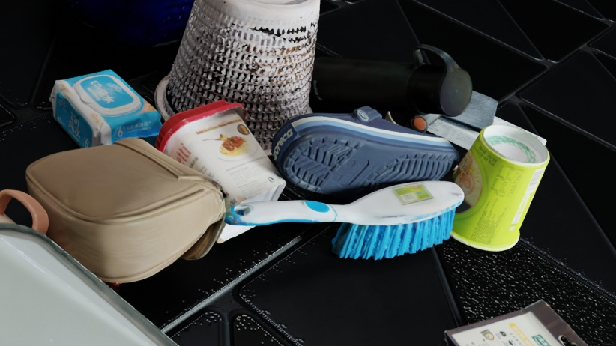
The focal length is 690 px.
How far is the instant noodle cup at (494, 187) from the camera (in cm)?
82.4
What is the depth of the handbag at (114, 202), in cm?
65.6
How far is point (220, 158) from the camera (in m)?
0.708
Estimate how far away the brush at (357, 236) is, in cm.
73.4
